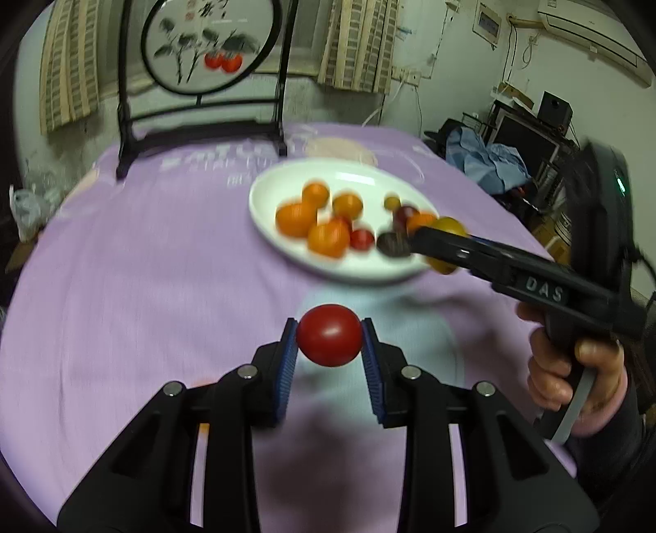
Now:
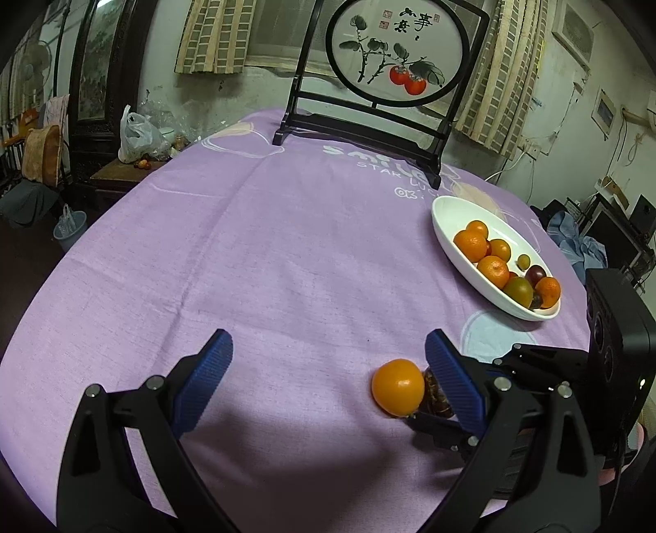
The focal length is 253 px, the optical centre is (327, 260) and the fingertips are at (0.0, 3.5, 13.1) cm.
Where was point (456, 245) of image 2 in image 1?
[275, 226]
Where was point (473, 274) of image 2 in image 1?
[295, 253]
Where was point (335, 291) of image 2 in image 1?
[153, 326]
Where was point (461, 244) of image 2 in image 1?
[282, 222]
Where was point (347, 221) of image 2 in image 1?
[167, 243]
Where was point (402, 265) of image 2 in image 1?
[220, 269]
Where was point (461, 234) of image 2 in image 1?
[282, 211]
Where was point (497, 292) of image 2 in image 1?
[332, 264]
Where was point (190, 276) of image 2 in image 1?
[59, 349]
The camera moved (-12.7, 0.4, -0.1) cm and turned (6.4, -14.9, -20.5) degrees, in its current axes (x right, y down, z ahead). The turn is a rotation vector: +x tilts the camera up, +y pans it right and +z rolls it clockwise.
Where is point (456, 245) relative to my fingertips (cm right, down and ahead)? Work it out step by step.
Same point in image 1: (275, 226)
Lens distortion: too large to triangulate
Depth ≈ 27.4 cm
Right of the camera ≈ 15.4 cm
Down from the camera ≈ -1.8 cm
From the fingertips = (right, down, depth) - fingertips = (15.4, -1.8, 27.4) - (0.0, 3.5, 13.1) = (15.4, -5.3, 14.3) cm
If I closed now, would that point be between the fingertips? no
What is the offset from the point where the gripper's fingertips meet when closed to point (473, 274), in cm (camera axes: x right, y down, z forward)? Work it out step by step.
Same point in image 1: (295, 253)
Lens distortion: too large to triangulate
Depth ≈ 23.4 cm
Right of the camera ≈ 15.3 cm
Down from the camera ≈ 1.4 cm
From the fingertips = (right, down, depth) - fingertips = (15.3, 1.4, 23.4) - (0.0, 3.5, 13.1) = (15.3, -2.1, 10.3) cm
If I closed now, would that point be between the fingertips? no
